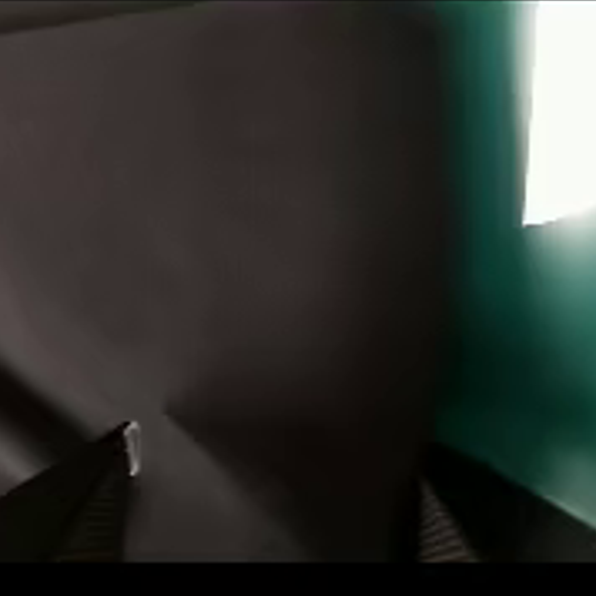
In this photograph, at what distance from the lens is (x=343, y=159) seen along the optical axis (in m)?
0.138

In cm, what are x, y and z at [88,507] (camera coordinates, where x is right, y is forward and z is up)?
(-3.5, 12.7, -3.6)

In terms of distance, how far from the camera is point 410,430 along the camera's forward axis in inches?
5.84

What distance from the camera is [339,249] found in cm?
14.4

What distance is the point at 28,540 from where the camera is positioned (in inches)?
4.18

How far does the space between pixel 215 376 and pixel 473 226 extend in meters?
0.062

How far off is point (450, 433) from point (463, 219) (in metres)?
0.044

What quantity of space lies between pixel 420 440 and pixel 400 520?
0.054ft

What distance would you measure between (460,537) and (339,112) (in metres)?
0.074

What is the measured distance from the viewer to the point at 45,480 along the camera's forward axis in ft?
0.417

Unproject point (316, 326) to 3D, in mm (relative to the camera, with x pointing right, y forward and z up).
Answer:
(4, 150, -6)

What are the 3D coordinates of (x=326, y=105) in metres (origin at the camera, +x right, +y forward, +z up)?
(0.005, 0.135, 0.033)

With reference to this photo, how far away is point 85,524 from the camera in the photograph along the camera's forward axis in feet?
0.412

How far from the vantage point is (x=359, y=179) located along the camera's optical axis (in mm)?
138

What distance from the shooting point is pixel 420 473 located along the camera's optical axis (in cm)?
14.5

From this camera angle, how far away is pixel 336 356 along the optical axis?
14.9 centimetres
